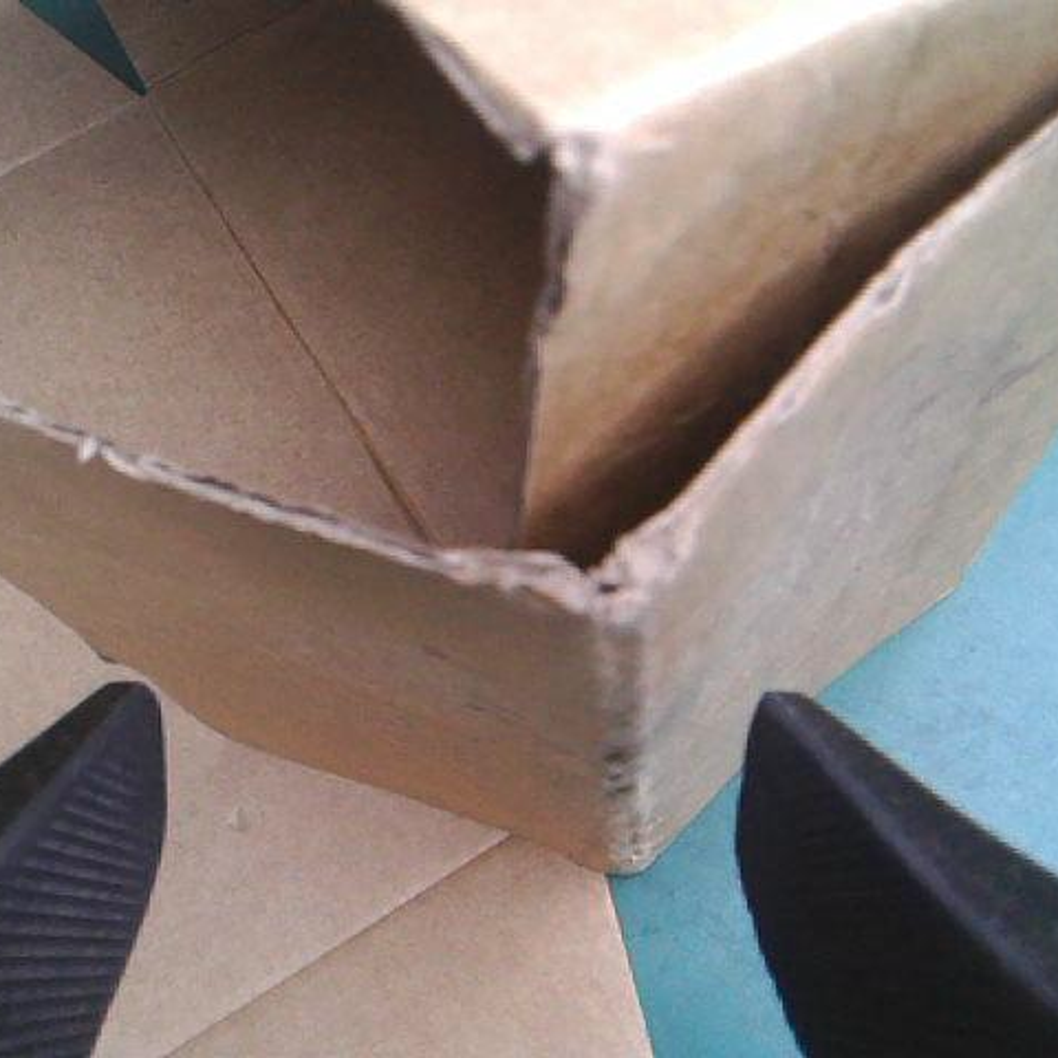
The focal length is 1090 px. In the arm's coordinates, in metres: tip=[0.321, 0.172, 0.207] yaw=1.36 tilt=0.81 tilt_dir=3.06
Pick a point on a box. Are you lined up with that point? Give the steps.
Box: at (395, 353)
Going straight down, the gripper lands at: (517, 875)
Offset right in the picture ≈ -0.033 m
Offset up in the picture ≈ 0.139 m
Picture right, in the arm's axes = (cos(yaw), sin(yaw)) = (cos(1.36), sin(1.36)) = (0.209, 0.978)
Picture up, in the arm's axes = (-sin(yaw), cos(yaw)) = (-0.978, 0.209)
Move = offset right × picture right + offset up × picture up = -0.033 × (0.209, 0.978) + 0.139 × (-0.978, 0.209) = (-0.143, -0.003) m
Goal = tip + move = (0.321, 0.172) + (-0.143, -0.003) = (0.178, 0.169) m
Distance to move = √((-0.143)² + (-0.003)²) = 0.143 m
Lined up (within 0.02 m)? 0.143 ≥ 0.02, so no
